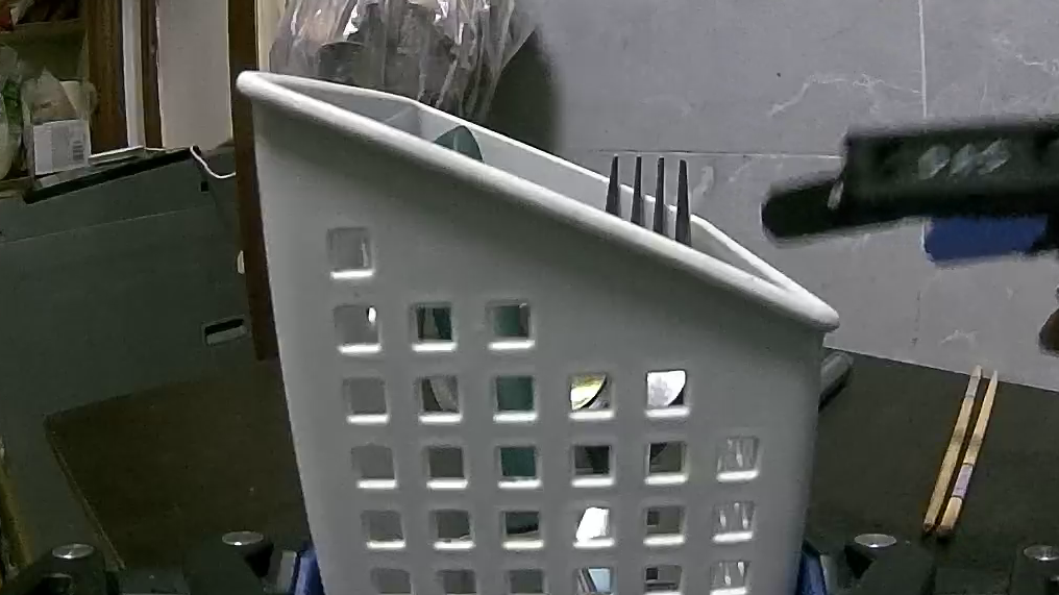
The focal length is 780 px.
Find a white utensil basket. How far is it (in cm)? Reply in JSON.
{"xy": [541, 434], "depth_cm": 9.5}
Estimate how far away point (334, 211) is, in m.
0.09
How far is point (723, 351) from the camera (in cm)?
9.3
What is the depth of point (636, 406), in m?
0.09
